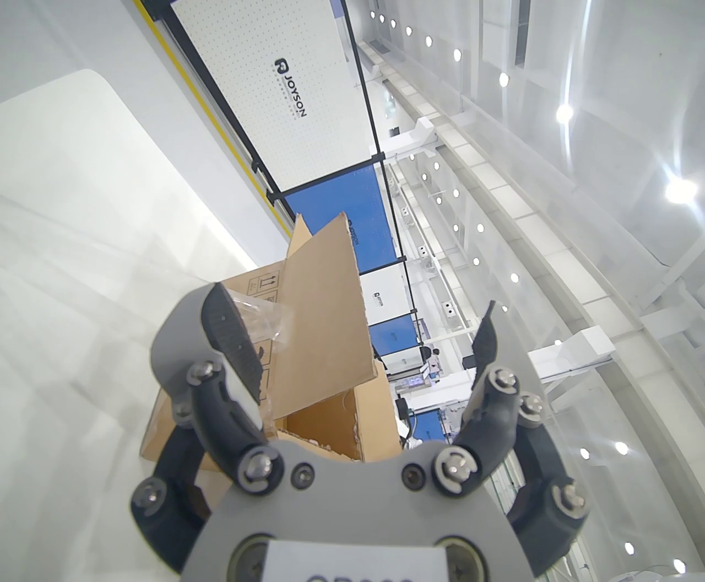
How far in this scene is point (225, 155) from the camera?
1.957 meters

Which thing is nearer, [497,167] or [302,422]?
[302,422]

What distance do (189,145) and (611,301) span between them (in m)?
6.170

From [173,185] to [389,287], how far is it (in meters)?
3.592

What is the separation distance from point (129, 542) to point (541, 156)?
21.884 feet

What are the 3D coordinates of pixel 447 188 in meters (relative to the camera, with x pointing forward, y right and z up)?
(7.428, 2.531, 2.903)

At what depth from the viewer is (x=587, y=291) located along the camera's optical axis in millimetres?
4477

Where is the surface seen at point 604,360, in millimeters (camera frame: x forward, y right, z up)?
(4174, 4121, -1166)

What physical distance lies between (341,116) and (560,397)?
661.3 cm

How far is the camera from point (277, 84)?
1917 mm

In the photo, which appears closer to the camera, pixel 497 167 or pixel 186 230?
pixel 186 230

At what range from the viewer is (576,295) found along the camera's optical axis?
176.60 inches

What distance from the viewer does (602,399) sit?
174.78 inches

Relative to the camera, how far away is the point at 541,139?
15.762 ft

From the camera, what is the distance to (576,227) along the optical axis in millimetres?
4703

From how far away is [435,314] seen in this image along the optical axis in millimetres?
7049

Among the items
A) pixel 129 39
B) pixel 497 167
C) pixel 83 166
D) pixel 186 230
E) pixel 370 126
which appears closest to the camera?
pixel 83 166

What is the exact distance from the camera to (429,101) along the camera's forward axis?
7.254 m

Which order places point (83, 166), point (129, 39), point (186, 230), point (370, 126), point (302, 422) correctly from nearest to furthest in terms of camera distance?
point (83, 166), point (186, 230), point (302, 422), point (129, 39), point (370, 126)

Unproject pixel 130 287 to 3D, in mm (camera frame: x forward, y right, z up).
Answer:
(310, -280, 4)

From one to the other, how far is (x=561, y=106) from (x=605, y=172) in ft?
4.492

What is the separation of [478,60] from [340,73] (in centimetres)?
553.4

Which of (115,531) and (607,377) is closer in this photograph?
(115,531)
